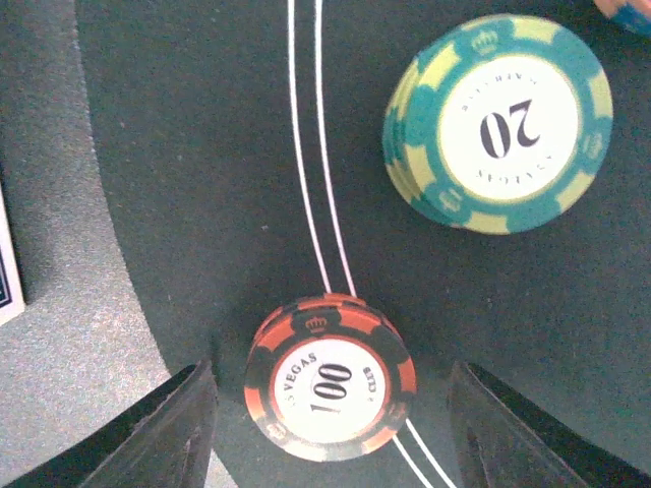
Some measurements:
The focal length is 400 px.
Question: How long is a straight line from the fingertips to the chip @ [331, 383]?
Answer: about 5 millimetres

